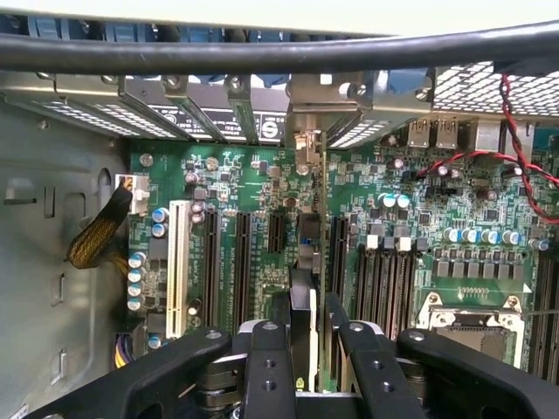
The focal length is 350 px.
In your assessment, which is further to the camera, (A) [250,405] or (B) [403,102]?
(B) [403,102]

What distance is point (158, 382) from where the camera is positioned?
0.272 ft

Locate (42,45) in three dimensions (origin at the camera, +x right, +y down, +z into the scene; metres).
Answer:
(-0.051, -0.036, 0.074)

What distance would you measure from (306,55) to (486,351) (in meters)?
0.244

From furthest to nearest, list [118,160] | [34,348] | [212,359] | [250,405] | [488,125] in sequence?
[118,160] → [488,125] → [34,348] → [212,359] → [250,405]

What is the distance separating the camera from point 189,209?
0.716ft

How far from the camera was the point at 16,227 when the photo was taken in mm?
135

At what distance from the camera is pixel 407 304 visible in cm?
22.7

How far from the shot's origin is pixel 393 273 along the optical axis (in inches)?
8.82

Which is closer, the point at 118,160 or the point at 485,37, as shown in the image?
the point at 485,37

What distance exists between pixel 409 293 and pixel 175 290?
0.151 meters

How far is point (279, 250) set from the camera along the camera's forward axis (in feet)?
0.729

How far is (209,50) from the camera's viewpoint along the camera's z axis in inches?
2.96

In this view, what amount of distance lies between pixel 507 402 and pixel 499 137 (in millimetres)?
169

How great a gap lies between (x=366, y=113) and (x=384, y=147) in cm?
11.0

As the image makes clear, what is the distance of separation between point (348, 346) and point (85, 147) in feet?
0.541

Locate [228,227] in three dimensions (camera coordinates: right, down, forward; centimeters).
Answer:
(-3.3, 0.9, 22.4)

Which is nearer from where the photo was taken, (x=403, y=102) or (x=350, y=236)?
(x=403, y=102)

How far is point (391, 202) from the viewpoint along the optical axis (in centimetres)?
21.8

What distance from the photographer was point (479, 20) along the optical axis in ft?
0.232

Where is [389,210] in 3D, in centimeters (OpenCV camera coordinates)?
(7.3, -0.2, 22.6)

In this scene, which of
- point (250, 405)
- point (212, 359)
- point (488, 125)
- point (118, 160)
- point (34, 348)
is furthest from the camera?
point (118, 160)

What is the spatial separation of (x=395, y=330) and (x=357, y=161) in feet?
0.380
